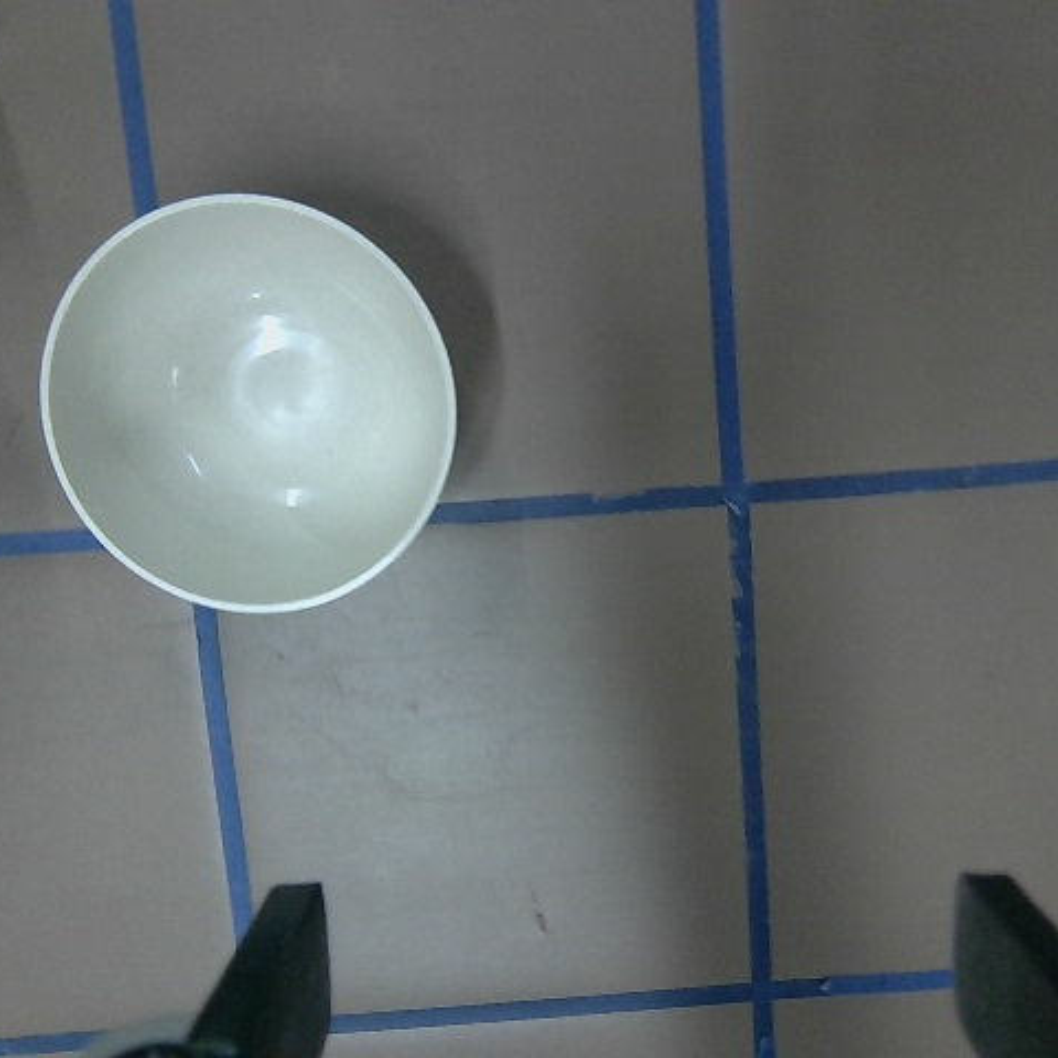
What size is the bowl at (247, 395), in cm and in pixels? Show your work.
Real size ~ 15.9 cm
Opposite edges: (247, 195), (247, 611)
Size in pixels = 611 - 195 = 416 px
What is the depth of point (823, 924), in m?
0.508
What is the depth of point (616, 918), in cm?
50.4
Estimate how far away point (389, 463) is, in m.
0.445
